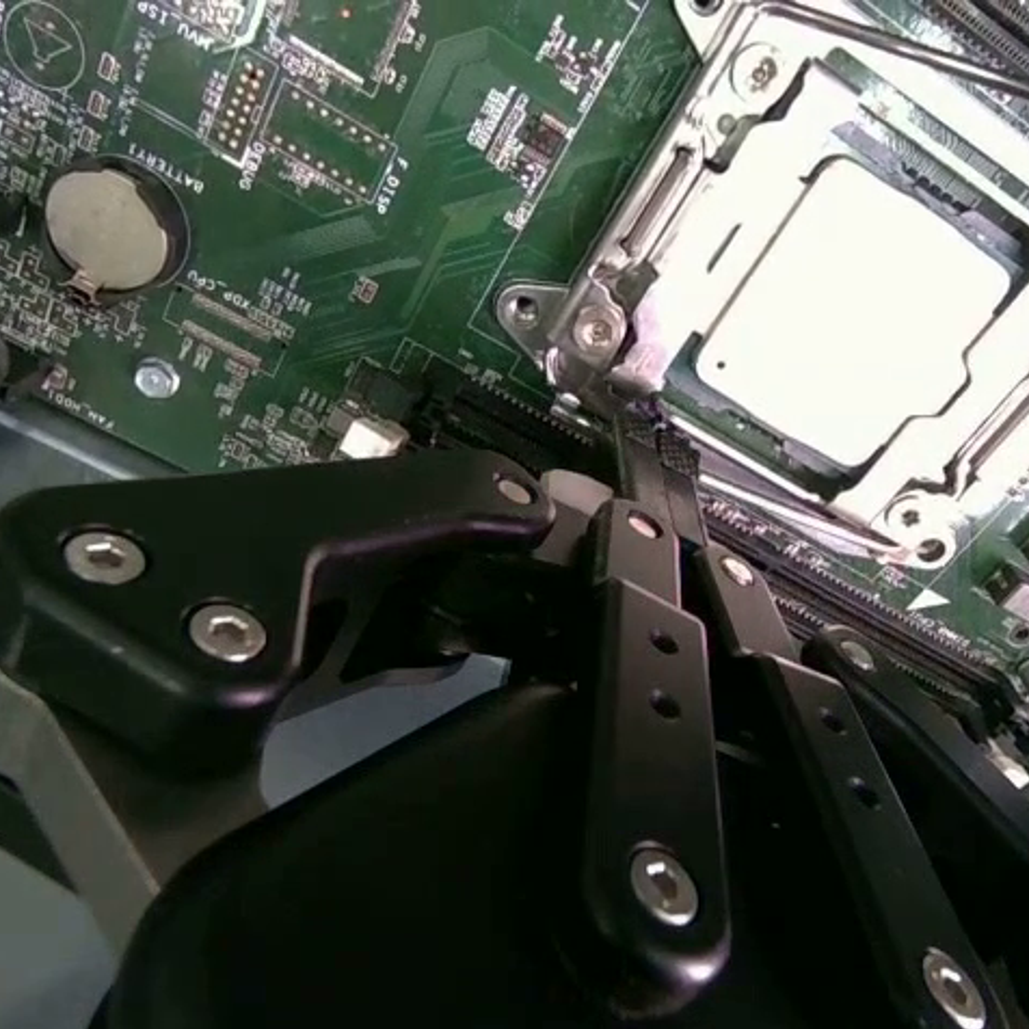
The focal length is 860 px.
Query: if the fingers only open to 0.42 inches, is the coin battery too wide for them? Yes or no?
Result: yes
Query: Right or left: which way would the coin battery need to move to be horizontally centred in the frame?
Result: right
